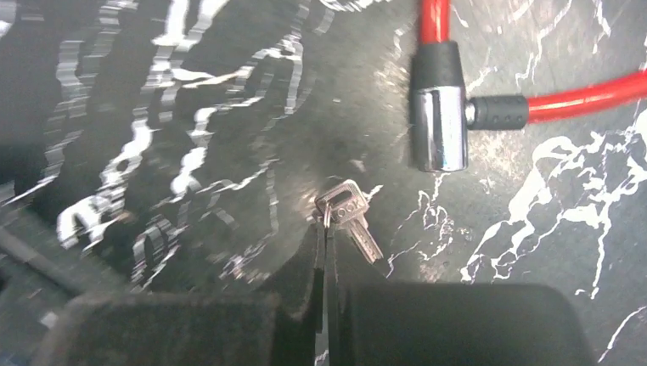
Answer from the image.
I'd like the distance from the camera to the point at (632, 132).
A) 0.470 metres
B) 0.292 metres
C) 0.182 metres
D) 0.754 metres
C) 0.182 metres
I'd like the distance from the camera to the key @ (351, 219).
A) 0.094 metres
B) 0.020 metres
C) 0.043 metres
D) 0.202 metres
D) 0.202 metres
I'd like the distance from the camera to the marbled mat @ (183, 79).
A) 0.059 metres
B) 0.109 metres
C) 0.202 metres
C) 0.202 metres
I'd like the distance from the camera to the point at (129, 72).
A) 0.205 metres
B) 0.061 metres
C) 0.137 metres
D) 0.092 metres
A) 0.205 metres
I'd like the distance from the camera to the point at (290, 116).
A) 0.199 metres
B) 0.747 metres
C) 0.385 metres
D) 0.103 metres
A) 0.199 metres
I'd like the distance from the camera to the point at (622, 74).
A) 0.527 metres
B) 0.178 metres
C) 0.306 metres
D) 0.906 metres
B) 0.178 metres
